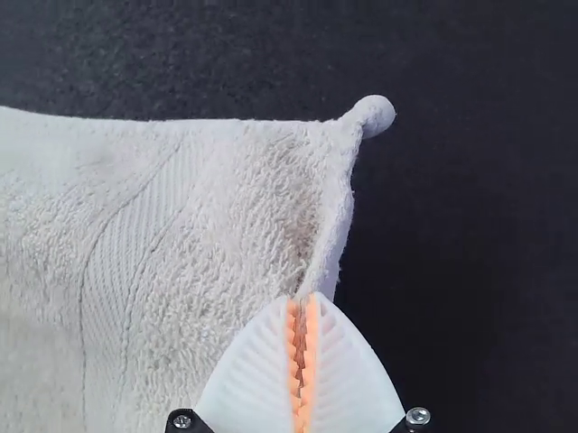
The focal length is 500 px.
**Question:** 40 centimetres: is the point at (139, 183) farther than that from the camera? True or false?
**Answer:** false

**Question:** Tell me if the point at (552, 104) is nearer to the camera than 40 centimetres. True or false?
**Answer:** true

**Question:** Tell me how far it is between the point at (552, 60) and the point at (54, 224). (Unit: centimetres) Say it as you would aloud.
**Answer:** twenty-five centimetres

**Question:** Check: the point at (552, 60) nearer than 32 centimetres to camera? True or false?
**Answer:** true

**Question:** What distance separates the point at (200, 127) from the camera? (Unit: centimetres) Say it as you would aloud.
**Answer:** twenty-one centimetres

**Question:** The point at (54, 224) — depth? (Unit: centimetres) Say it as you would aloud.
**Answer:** nineteen centimetres

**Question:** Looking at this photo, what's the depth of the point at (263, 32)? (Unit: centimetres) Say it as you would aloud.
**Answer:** twenty-three centimetres

